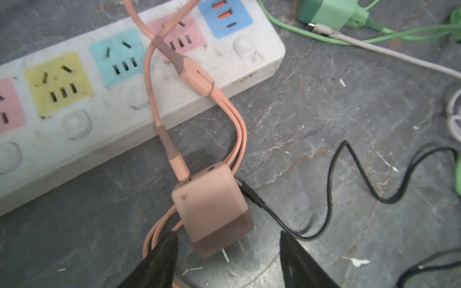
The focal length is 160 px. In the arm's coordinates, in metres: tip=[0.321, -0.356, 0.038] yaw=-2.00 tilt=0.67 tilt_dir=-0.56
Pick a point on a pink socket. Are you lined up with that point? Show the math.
Pink socket: pixel (185, 38)
Where the gripper would land if lowered vertically: (227, 232)
Error right in the image ~ -0.032 m
Error up in the image ~ 0.128 m
Image right, in the arm's axes = (cos(yaw), sin(yaw)) = (cos(-2.00), sin(-2.00)) = (-0.416, -0.909)
Image up, in the arm's axes = (-sin(yaw), cos(yaw)) = (0.909, -0.416)
Move = error right * image right + error up * image up = -0.032 * (-0.416, -0.909) + 0.128 * (0.909, -0.416) = (0.130, -0.024) m
Target = tip + move = (0.321, -0.356) + (0.130, -0.024) = (0.451, -0.380) m
Length of the move = sqrt(0.130**2 + (-0.024)**2) = 0.132 m
Lined up (within 0.02 m)? 0.132 >= 0.02, so no
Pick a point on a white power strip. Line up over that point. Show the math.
White power strip: pixel (60, 144)
Where the gripper would land if lowered vertically: (227, 232)
Error right in the image ~ -0.105 m
Error up in the image ~ 0.051 m
Image right, in the arm's axes = (cos(yaw), sin(yaw)) = (cos(-2.00), sin(-2.00)) = (-0.416, -0.909)
Image up, in the arm's axes = (-sin(yaw), cos(yaw)) = (0.909, -0.416)
Move = error right * image right + error up * image up = -0.105 * (-0.416, -0.909) + 0.051 * (0.909, -0.416) = (0.090, 0.074) m
Target = tip + move = (0.321, -0.356) + (0.090, 0.074) = (0.411, -0.282) m
Length of the move = sqrt(0.090**2 + 0.074**2) = 0.117 m
Lined up before the move (within 0.02 m)? 0.117 >= 0.02, so no
